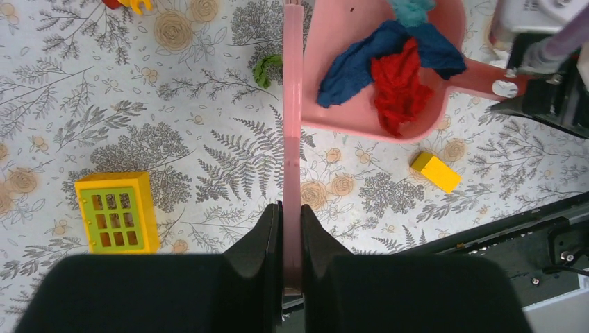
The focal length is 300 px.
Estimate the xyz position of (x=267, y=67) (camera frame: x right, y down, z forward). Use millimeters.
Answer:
(-31, -111, 324)

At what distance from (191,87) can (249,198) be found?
5.61 inches

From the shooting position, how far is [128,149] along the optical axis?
1.102 feet

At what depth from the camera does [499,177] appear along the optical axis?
0.39 metres

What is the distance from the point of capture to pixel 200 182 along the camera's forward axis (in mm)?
353

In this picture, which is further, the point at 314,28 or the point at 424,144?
the point at 424,144

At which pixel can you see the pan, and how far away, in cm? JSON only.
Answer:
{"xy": [333, 31], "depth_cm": 24.9}

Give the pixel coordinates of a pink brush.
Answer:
(292,139)

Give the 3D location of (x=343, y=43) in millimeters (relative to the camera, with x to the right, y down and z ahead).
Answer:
(41, -108, 254)

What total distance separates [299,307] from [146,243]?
21.4cm

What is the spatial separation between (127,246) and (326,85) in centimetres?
27.5

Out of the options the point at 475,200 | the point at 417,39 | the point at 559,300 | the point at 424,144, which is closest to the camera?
the point at 417,39

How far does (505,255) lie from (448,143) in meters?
0.19

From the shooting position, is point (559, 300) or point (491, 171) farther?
point (559, 300)

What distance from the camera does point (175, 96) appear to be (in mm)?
327

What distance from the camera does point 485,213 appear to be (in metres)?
0.40

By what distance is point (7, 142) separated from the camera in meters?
0.32

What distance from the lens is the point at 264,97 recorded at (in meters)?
0.34

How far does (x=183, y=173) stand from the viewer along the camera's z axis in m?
0.35
